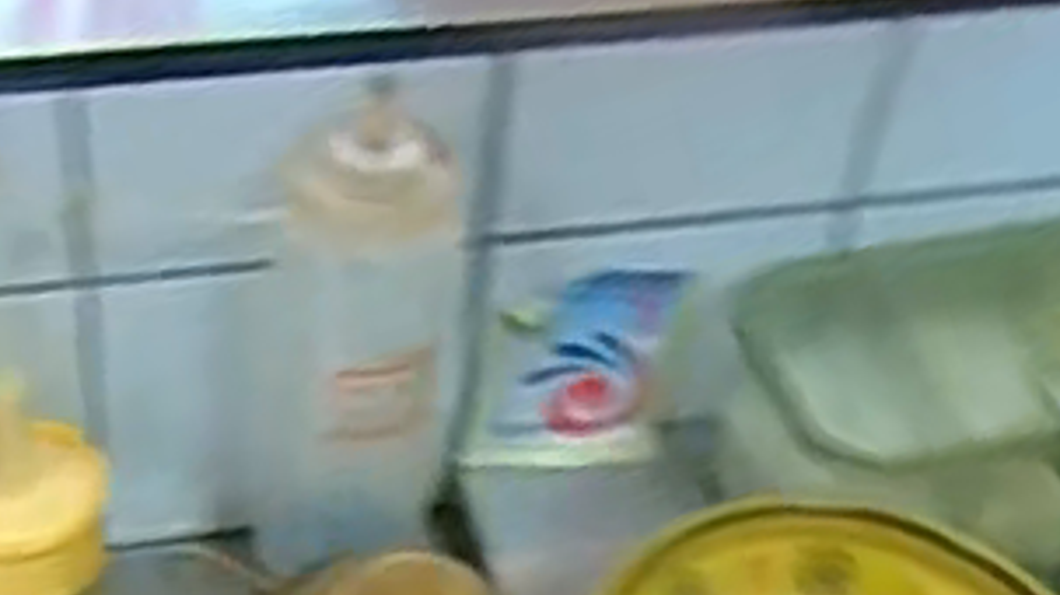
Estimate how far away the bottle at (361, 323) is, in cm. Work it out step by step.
Endpoints: (386, 76), (339, 555)
Real size ≈ 18.1 cm
Size in the image = √((386 − 339)² + (555 − 76)²) = 481 px
Focal length ≈ 2000 px
Depth = focal length × real size ÷ size in the image = 2000 × 18.1 ÷ 481 = 75.3 cm
